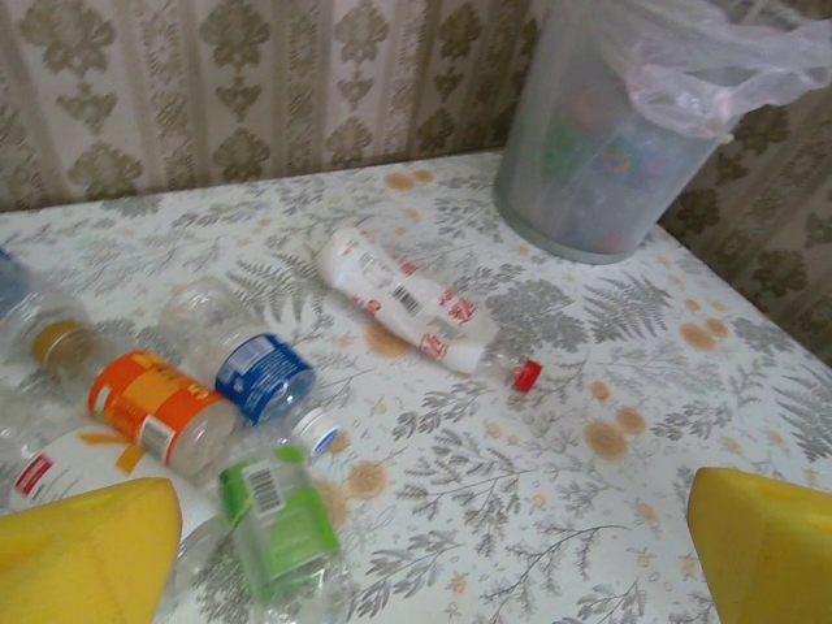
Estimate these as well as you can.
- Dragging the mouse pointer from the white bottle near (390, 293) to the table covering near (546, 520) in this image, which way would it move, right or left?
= right
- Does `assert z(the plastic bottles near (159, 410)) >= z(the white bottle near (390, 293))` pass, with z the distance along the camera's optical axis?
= no
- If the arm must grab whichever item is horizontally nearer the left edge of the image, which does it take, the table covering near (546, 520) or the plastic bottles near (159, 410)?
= the plastic bottles
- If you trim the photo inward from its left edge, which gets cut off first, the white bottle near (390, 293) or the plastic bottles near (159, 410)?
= the plastic bottles
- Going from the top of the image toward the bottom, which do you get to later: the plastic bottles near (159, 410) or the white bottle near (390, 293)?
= the plastic bottles
